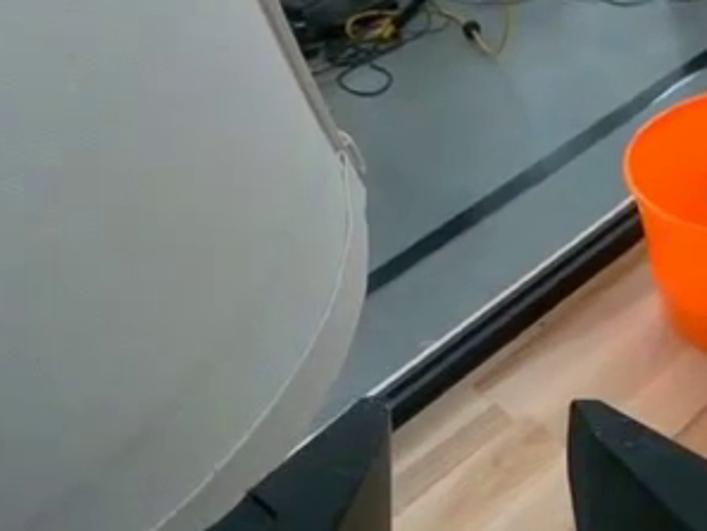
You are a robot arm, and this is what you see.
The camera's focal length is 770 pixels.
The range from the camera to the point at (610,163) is two thousand fifty-three millimetres.
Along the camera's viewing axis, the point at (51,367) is one hundred fifty-three millimetres out.
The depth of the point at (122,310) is one hundred sixty-two millimetres.
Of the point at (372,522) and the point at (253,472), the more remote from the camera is the point at (253,472).
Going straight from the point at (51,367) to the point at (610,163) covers two thousand sixty-six millimetres.
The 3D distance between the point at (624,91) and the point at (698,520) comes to two thousand four hundred fourteen millimetres.
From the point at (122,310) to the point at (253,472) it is forty-nine millimetres.
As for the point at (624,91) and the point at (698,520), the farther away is the point at (624,91).
